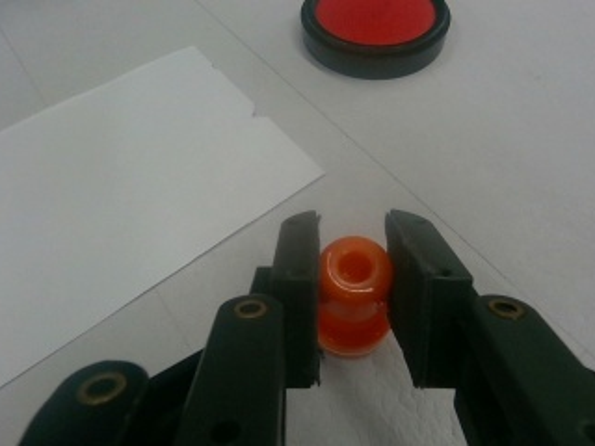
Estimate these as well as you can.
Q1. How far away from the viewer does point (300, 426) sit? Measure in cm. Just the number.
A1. 11.2

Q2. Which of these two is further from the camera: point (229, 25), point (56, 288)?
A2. point (229, 25)

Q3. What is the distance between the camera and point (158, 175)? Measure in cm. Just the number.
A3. 15.9

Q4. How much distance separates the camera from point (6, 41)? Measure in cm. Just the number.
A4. 21.0

